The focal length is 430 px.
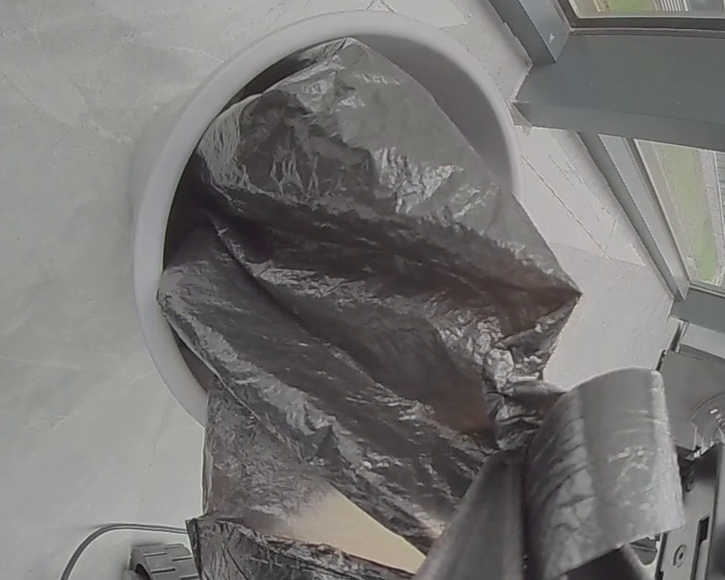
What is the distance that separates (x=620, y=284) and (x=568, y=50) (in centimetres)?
76.2

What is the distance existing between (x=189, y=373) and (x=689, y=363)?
210.2 centimetres

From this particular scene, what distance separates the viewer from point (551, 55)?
1.689ft

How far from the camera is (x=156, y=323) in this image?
0.163 m

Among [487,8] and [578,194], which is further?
[578,194]

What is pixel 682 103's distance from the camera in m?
0.372

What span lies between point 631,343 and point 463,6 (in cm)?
127.3

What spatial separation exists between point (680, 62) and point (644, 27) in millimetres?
94

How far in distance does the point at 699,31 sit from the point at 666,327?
1.610m

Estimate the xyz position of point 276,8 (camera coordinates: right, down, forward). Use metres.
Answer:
(-0.096, -0.249, 0.359)

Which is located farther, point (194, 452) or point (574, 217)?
point (574, 217)

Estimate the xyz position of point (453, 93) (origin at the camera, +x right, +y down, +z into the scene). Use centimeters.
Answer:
(4.8, -11.3, 23.0)

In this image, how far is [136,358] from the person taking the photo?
0.401 meters

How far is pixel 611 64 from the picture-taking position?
1.493ft

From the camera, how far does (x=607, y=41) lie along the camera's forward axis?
468mm

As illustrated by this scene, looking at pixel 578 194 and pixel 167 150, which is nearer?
pixel 167 150

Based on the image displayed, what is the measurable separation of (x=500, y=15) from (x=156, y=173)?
21.16 inches

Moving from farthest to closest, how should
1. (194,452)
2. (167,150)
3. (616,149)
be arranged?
(616,149) > (194,452) > (167,150)

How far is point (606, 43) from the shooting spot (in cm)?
46.9

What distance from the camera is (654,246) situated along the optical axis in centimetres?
104.7

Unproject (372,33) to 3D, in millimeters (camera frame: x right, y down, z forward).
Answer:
(-2, -107, 166)

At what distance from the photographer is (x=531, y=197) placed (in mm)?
677

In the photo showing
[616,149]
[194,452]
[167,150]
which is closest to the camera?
[167,150]
